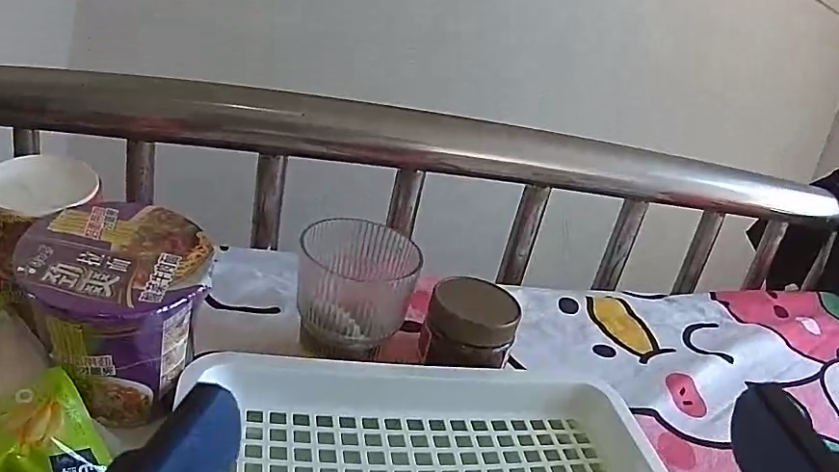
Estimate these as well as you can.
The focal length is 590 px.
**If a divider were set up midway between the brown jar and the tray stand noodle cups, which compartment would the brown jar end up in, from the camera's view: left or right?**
right

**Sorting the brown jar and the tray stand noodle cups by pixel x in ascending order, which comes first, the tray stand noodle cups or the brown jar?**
the tray stand noodle cups

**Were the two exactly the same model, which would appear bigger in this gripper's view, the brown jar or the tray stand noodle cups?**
the tray stand noodle cups

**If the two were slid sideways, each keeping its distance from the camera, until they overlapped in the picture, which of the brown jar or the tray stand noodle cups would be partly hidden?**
the brown jar

